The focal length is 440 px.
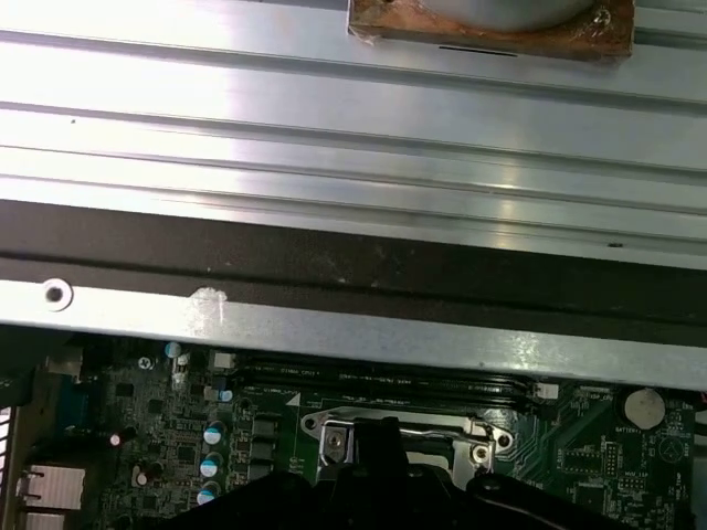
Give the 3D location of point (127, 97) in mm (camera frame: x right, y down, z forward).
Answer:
(-125, -96, 243)

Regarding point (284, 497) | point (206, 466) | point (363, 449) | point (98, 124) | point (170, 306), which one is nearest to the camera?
point (170, 306)

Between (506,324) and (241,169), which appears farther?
(241,169)

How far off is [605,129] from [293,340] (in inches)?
10.19

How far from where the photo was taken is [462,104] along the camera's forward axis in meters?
0.248

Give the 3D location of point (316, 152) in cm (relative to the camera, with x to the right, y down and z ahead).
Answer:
(-2.0, -6.6, 24.7)

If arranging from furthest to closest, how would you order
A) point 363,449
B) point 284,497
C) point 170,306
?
point 363,449 → point 284,497 → point 170,306

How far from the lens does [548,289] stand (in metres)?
0.065

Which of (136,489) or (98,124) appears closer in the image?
(136,489)

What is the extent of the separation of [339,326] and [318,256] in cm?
1.1

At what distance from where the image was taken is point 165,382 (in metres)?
0.210

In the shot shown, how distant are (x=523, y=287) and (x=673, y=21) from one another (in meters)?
0.284

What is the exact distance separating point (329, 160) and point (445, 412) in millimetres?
147

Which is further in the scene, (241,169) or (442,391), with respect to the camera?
(241,169)

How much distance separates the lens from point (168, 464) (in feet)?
0.681

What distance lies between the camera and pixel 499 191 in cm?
25.0

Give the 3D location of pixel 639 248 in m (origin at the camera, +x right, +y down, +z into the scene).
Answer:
(0.167, -0.012, 0.252)

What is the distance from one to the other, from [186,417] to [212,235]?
6.85 inches

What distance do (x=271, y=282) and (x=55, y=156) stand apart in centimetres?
24.3

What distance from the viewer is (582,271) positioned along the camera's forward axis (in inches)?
2.58

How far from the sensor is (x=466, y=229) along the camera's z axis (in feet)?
0.823

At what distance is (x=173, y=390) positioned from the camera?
0.210 m

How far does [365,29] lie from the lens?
0.780 feet
